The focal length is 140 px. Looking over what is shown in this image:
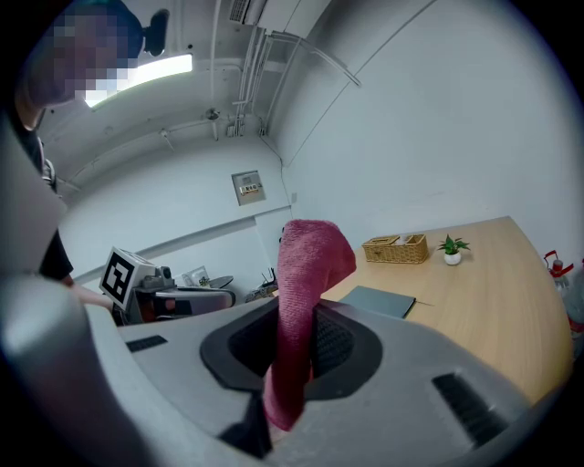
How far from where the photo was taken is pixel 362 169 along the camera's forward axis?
1150 mm

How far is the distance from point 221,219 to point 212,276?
0.92m

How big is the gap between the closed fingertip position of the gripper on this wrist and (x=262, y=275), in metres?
2.32

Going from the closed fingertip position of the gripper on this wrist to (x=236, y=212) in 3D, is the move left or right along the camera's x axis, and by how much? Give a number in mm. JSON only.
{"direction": "left", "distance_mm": 912}

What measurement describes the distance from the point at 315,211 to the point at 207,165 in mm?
1990

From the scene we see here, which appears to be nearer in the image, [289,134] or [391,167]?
[391,167]

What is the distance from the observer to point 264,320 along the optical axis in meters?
0.07

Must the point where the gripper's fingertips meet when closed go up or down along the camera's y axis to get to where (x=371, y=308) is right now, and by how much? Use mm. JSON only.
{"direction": "down", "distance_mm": 172}

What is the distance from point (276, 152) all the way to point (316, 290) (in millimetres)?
2980

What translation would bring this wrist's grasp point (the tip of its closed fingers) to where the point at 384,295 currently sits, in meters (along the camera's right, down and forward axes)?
(0.293, 0.154, 0.252)

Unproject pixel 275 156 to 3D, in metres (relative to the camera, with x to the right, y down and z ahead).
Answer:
(-0.358, -1.475, 2.568)

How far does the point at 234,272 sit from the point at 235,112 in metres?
2.71

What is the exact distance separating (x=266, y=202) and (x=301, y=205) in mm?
621

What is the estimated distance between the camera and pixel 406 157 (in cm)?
76.5

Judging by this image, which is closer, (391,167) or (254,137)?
(391,167)

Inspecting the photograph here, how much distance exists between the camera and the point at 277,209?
2.49 m

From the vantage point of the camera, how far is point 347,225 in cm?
154.8

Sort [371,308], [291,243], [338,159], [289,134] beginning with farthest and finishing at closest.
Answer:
[289,134]
[338,159]
[371,308]
[291,243]

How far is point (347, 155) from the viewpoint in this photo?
125.0 centimetres

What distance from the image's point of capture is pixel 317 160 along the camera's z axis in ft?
5.49

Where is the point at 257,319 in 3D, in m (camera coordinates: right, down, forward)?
(-0.020, 0.052, 0.069)

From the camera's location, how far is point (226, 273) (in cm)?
201.0

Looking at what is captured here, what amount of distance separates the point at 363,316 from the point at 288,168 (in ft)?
8.50

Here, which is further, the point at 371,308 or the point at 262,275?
the point at 262,275

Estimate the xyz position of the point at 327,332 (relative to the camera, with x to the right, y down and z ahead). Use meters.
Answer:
(0.021, 0.064, 0.072)

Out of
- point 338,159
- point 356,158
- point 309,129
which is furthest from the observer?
point 309,129

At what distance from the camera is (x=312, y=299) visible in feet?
0.29
